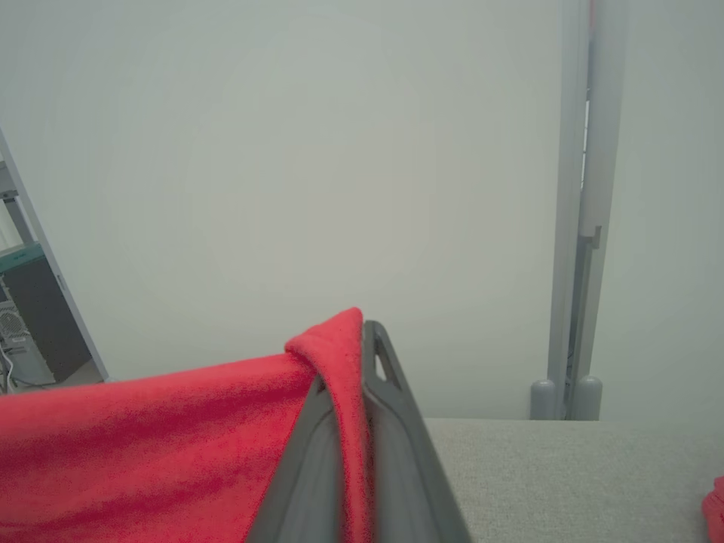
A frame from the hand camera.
- In this image, which is closer: the spot at (354, 260) or the spot at (559, 46)? Reply in plain English.
- Out of the spot at (354, 260) and the spot at (559, 46), closest to the camera is the spot at (559, 46).
- Am I right that the spot at (537, 431) is closer to the camera than the spot at (23, 289), or not?
- yes
- At what distance from the camera does the spot at (432, 235) appear in centimeters? Reply in plain English.
- The distance between the lens and the spot at (432, 235) is 58.9 cm.
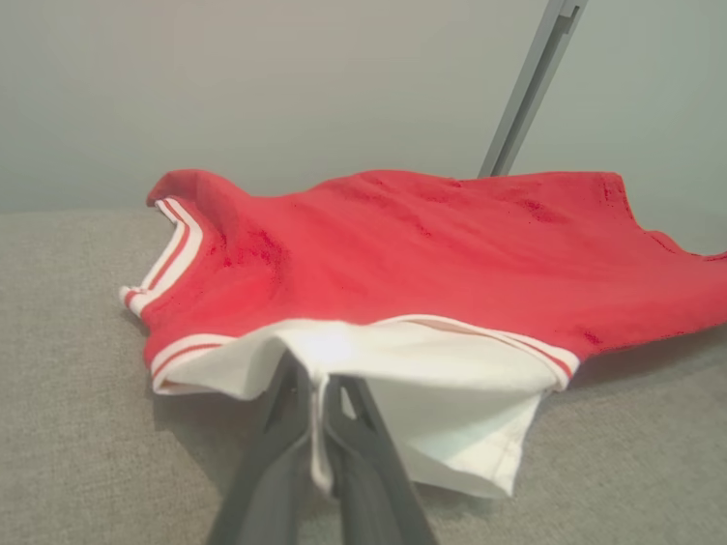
- In this image, which is closer: the spot at (683, 398) or the spot at (714, 154)? Reply in plain English.
- Out of the spot at (683, 398) and the spot at (714, 154), closest to the camera is the spot at (683, 398).
- Am I right that the spot at (613, 318) is closer to the camera than the spot at (235, 161), or not?
- yes
- At what distance from the camera does the spot at (79, 480) appear in centimeters? Reply in plain English.
- The distance between the lens and the spot at (79, 480) is 13.7 cm.
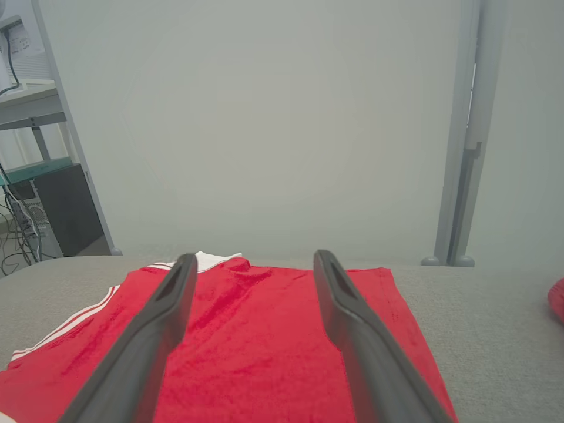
- In this image, which is closer: the garment @ (252, 334) or the spot at (483, 149)? Reply in plain English.
- Out of the garment @ (252, 334) and the spot at (483, 149), closest to the camera is the garment @ (252, 334).
- Am I right that the spot at (267, 274) is closer to the camera than the spot at (326, 133), or not?
- yes
- At what distance from the camera does the spot at (114, 180) appear in centimeters? Reply in plain English.
- The distance between the lens and the spot at (114, 180) is 82.7 cm.
